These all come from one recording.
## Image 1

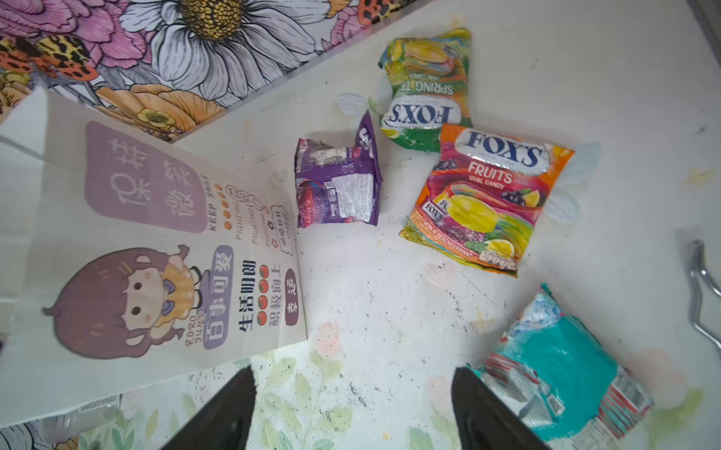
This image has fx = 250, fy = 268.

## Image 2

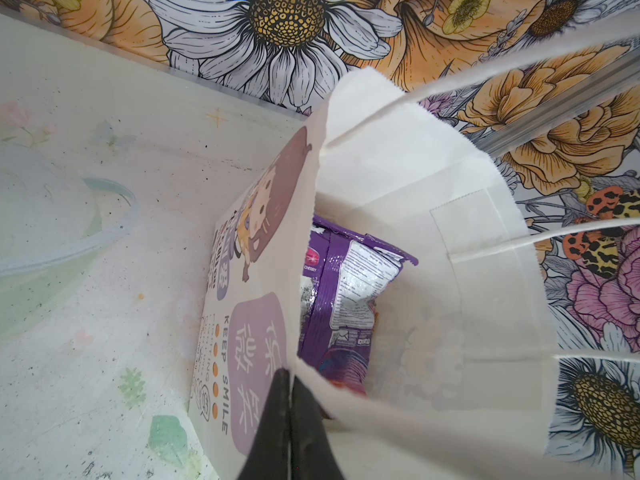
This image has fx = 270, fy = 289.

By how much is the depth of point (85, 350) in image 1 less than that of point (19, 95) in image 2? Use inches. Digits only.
4.2

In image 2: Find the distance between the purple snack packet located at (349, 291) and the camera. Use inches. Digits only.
8.0

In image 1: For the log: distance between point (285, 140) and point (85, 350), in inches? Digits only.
14.3

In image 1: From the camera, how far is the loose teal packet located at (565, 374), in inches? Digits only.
8.1

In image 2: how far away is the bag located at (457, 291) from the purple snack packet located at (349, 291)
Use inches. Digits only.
3.7

